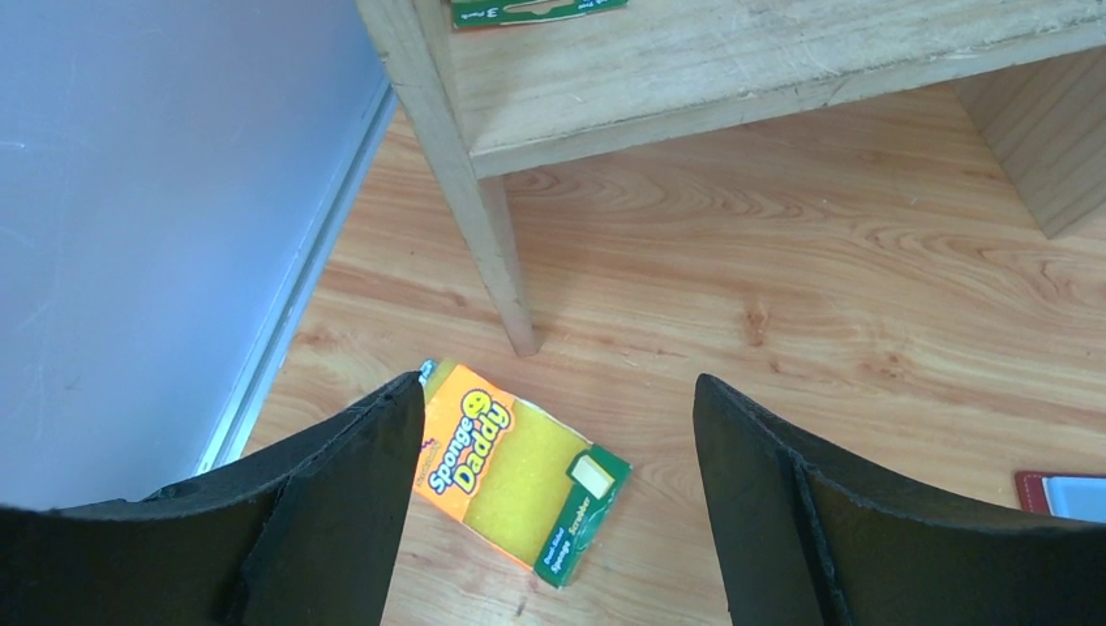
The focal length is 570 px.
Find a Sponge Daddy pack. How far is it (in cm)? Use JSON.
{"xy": [517, 476], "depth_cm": 29.7}
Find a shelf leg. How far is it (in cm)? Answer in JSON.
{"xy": [1034, 104], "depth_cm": 38.6}
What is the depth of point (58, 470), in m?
0.322
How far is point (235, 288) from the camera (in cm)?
42.7
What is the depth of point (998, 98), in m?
0.412
